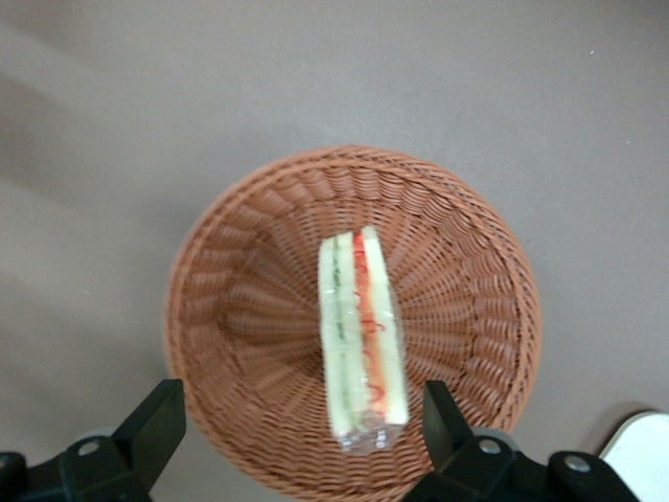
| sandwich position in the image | (362,338) |
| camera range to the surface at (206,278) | 334 millimeters. |
